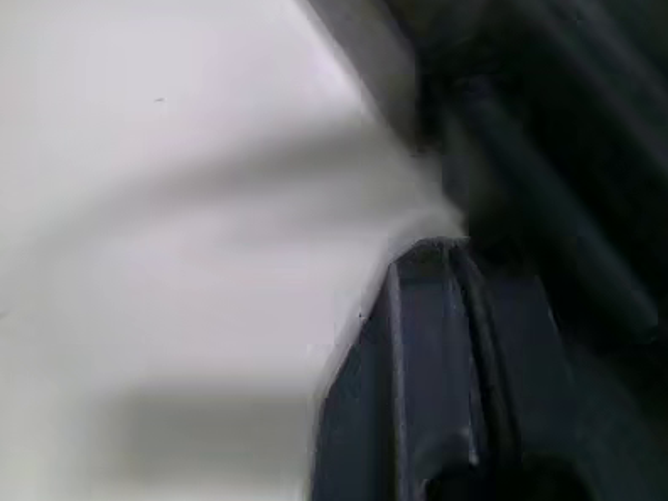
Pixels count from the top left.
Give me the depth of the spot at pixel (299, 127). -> From where the picture was taken, the spot at pixel (299, 127) is about 11.0 centimetres away.
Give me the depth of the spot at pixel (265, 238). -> From where the picture was taken, the spot at pixel (265, 238) is about 10.4 centimetres away.
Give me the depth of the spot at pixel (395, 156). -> From where the picture was taken, the spot at pixel (395, 156) is about 10.7 centimetres away.
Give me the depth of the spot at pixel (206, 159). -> From where the picture was taken, the spot at pixel (206, 159) is about 10.9 centimetres away.
